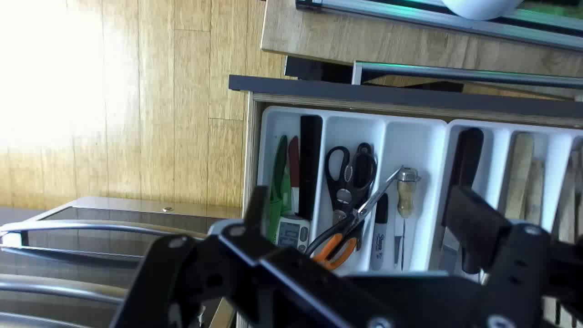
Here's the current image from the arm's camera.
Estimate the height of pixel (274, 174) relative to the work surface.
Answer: 0.0 centimetres
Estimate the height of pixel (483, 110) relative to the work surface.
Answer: 5.8 centimetres
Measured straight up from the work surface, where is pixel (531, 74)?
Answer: 1.8 centimetres
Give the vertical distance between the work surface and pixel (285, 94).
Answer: 8.1 centimetres
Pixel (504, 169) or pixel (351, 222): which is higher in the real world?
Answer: Pixel (351, 222)
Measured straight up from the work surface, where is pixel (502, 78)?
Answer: 2.9 centimetres
